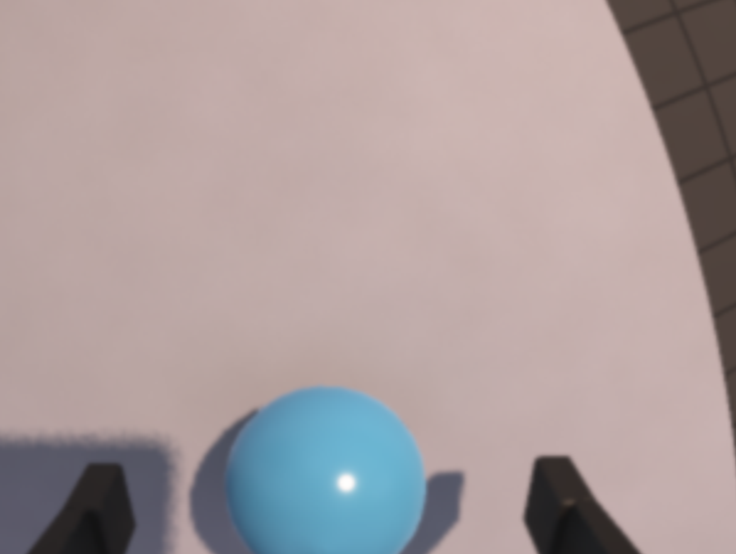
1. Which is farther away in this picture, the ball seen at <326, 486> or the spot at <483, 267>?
the spot at <483, 267>
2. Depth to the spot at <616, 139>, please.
about 116mm
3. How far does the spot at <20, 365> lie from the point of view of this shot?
about 126mm
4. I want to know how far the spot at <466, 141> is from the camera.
about 116mm
